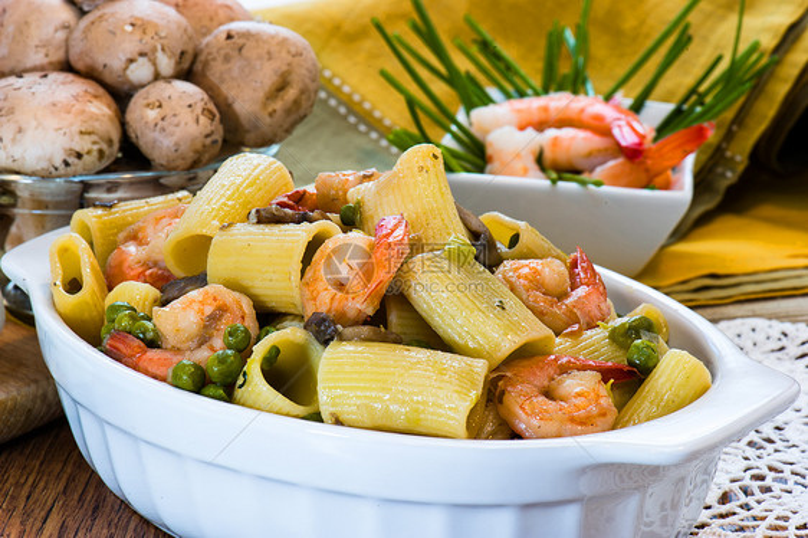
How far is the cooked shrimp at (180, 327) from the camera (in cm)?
52.5
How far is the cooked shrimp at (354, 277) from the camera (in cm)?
52.2
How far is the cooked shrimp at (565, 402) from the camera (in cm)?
50.1
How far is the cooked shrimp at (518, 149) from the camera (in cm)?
73.5
